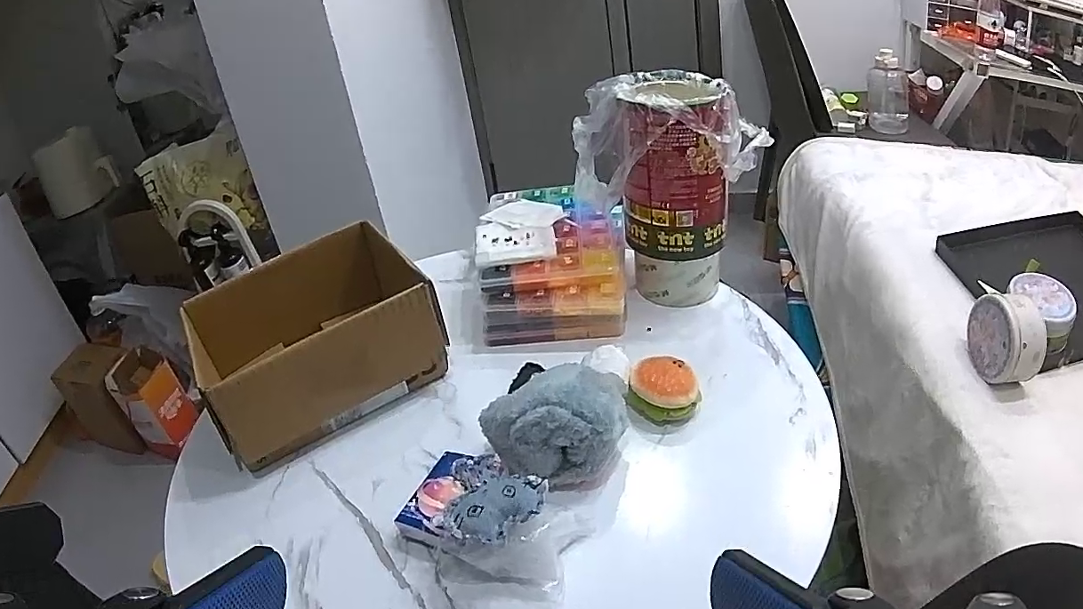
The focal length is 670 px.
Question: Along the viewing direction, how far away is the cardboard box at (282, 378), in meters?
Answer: Somewhere near 0.50 meters.

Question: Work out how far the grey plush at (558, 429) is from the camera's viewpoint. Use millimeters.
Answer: Looks like 434 millimeters.

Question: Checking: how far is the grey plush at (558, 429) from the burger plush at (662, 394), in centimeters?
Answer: I get 10 centimeters.

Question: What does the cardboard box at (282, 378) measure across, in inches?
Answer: About 8 inches across.

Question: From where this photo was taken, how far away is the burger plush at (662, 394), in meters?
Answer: Its depth is about 0.49 meters.

